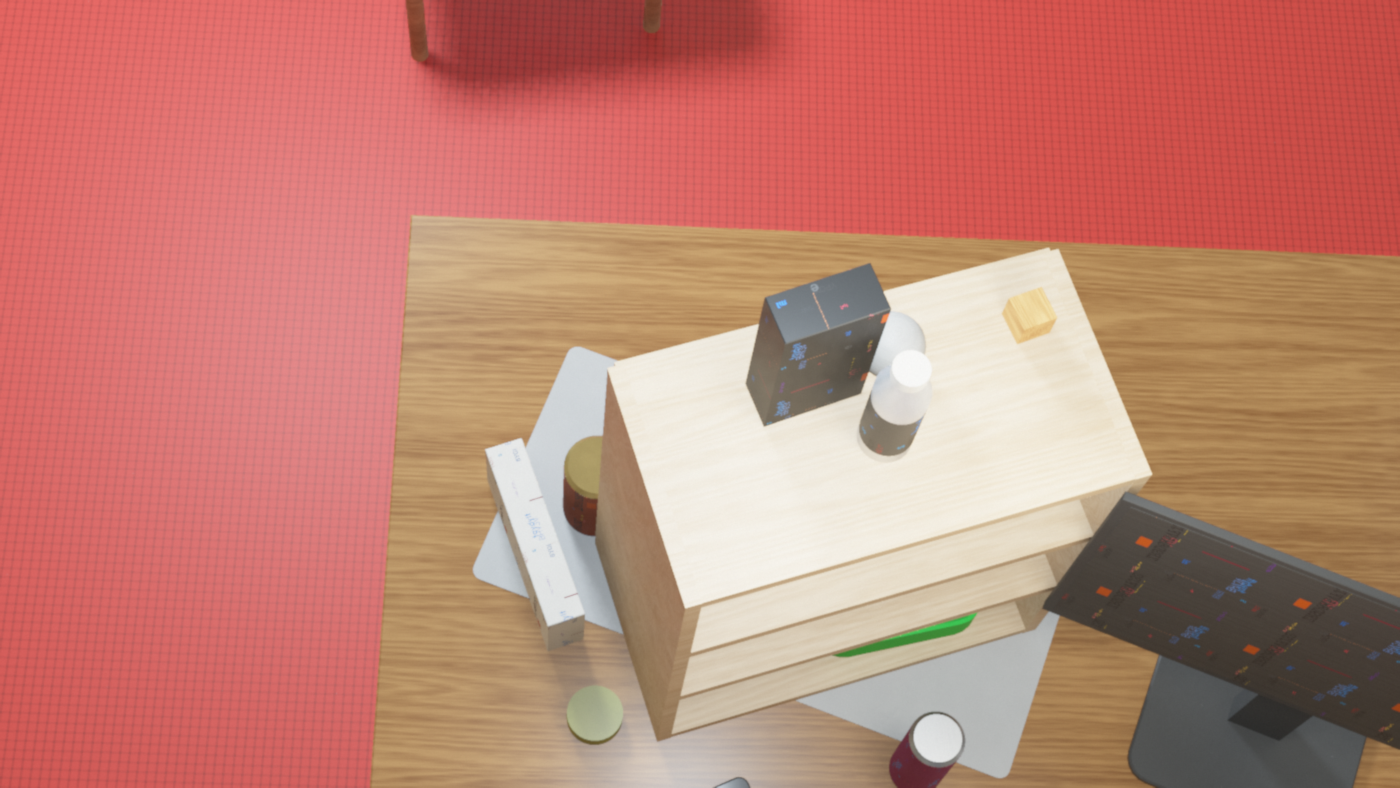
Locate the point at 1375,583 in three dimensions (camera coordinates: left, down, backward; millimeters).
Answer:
(-701, 197, -2229)

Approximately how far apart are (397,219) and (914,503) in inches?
69.75

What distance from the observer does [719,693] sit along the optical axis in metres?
2.121

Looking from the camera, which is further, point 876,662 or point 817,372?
point 876,662

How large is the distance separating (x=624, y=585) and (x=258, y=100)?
164.8 centimetres

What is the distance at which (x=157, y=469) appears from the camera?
316.9 cm

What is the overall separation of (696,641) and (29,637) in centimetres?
155.5

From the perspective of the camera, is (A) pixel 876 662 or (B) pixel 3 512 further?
(B) pixel 3 512

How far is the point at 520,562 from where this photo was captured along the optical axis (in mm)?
2129

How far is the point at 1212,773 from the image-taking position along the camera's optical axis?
2129 millimetres

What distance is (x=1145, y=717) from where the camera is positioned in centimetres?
214.7

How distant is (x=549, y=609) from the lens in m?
2.065

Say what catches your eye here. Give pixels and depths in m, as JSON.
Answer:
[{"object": "block", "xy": [1029, 315], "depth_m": 1.781}, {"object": "box", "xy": [535, 545], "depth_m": 2.088}]

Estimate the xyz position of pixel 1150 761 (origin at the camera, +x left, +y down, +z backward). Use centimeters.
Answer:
(-44.7, 36.4, -213.0)

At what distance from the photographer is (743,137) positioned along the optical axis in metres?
3.451

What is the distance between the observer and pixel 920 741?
1993mm

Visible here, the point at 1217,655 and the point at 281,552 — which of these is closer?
the point at 1217,655

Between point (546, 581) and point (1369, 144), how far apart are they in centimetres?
200.2
